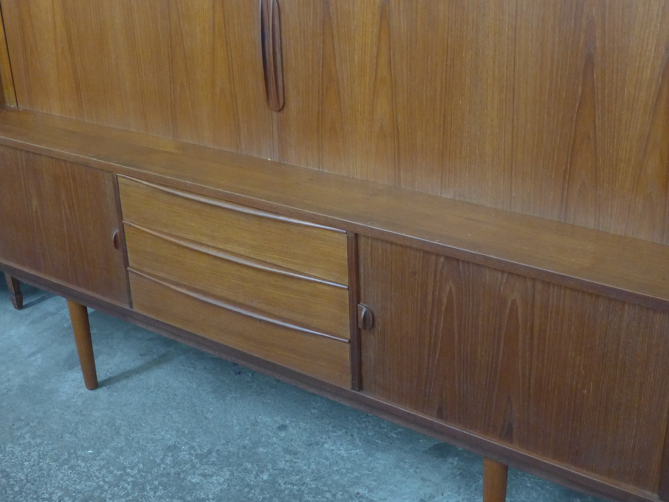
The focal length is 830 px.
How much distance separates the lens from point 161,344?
2784 millimetres

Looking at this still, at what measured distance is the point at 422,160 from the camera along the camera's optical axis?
172 centimetres

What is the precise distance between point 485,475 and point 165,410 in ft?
3.50

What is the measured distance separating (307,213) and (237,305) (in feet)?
1.22

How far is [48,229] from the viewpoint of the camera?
2298 millimetres

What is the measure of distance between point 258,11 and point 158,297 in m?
0.77

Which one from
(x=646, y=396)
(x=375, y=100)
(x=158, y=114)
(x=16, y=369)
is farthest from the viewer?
(x=16, y=369)

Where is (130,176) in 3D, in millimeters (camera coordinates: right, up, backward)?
(-489, 180, -2016)

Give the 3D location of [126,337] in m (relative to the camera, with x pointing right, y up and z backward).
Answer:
(-0.69, -0.29, -2.84)

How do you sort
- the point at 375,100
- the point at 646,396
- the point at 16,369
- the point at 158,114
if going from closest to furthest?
the point at 646,396 < the point at 375,100 < the point at 158,114 < the point at 16,369

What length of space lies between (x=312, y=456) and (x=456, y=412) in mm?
666

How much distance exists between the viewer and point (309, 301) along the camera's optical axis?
180cm

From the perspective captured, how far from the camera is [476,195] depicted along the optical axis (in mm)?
1671

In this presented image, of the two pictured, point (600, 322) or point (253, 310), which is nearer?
point (600, 322)

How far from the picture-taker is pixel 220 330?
203cm

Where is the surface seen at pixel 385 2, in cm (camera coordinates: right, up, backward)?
(10, 49, -163)

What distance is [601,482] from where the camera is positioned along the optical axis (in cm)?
149

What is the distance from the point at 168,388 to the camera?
2.55 m

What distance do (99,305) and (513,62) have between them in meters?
1.33

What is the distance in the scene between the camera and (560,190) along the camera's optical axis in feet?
5.10

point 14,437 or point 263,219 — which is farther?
point 14,437

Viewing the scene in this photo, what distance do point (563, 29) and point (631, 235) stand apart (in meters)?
0.40

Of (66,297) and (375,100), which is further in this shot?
(66,297)
